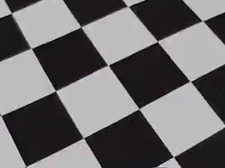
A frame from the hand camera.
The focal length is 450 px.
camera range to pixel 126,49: 0.156 metres
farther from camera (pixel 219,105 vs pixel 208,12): Pixel 208,12
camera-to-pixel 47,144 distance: 0.137 metres
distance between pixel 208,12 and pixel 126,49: 0.036 metres
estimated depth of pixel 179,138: 0.136 metres
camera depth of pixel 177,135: 0.136 metres
